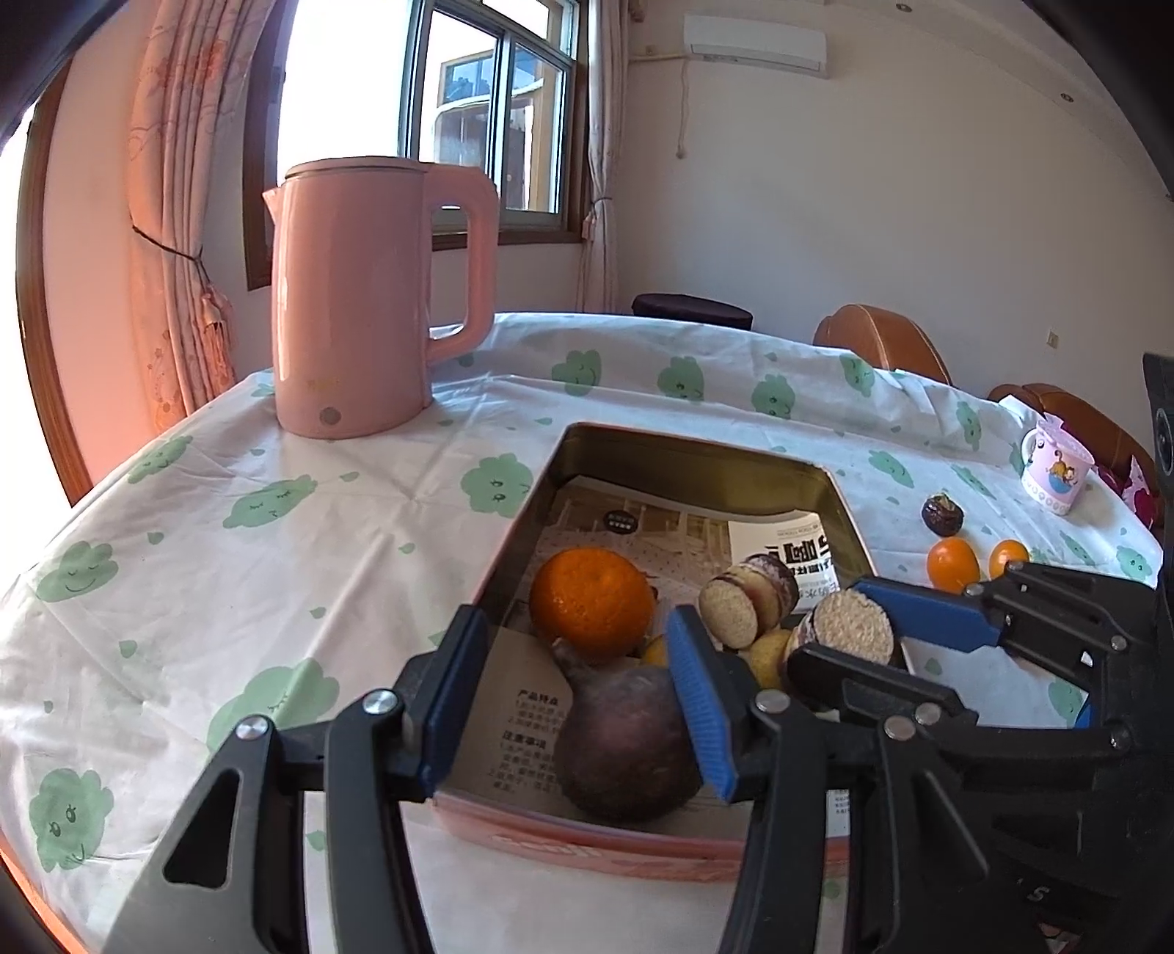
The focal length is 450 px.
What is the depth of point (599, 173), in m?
1.81
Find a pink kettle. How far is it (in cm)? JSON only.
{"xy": [352, 236], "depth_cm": 24.4}
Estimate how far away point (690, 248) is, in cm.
215.8
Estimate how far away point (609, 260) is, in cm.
211.4
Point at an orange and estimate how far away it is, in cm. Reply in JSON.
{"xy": [588, 597], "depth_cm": 15.1}
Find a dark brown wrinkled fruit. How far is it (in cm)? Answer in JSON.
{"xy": [625, 763], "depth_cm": 9.7}
